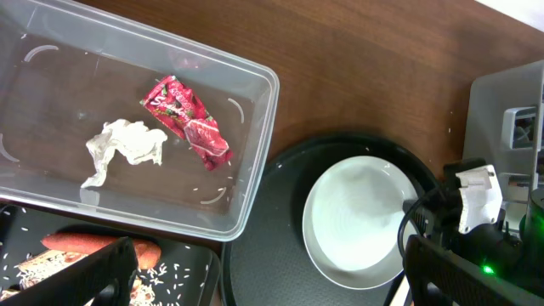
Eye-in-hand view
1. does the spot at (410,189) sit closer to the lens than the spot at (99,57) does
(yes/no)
no
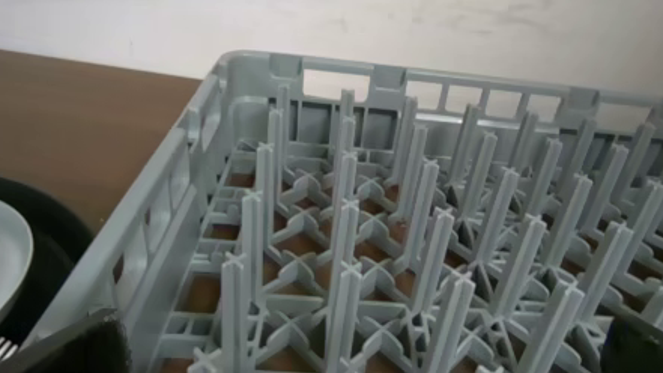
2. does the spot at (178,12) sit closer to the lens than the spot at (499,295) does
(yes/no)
no
